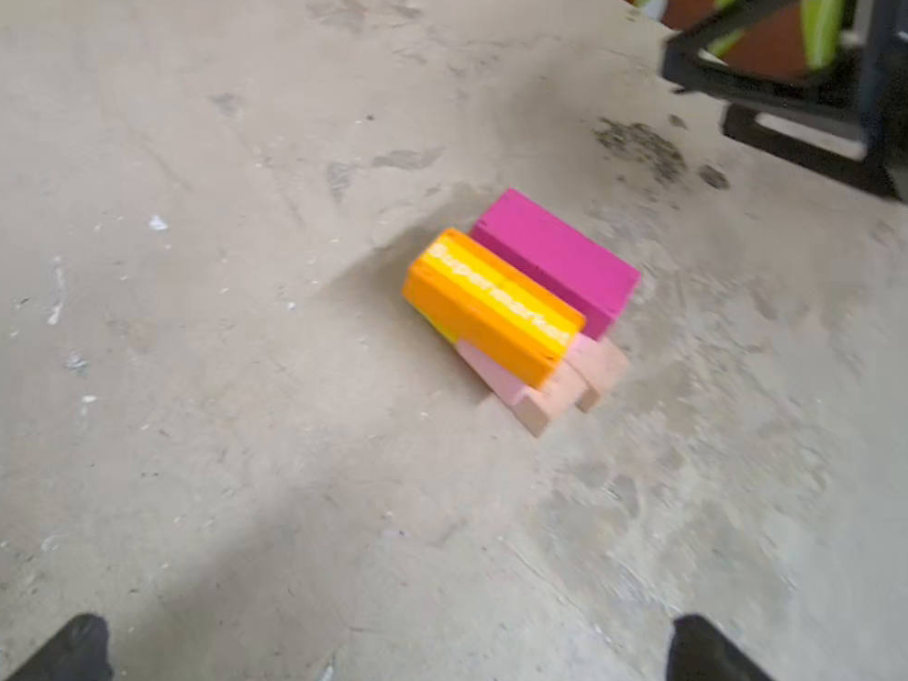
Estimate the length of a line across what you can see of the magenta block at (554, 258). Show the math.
Real size: about 6.1 cm
Edge pixels: (489, 207), (622, 312)
Apparent size = sqrt((622 - 489)^2 + (312 - 207)^2) = 169 px
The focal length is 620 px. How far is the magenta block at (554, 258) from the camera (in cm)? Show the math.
Distance from the camera = focal length * real size / apparent size = 620 * 6.1 / 169 = 22.4 cm
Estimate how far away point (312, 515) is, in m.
0.20
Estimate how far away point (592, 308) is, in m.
0.22
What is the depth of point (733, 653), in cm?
8.3
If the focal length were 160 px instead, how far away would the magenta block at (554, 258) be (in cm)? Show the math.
Distance from the camera = focal length * real size / apparent size = 160 * 6.1 / 169 = 5.8 cm
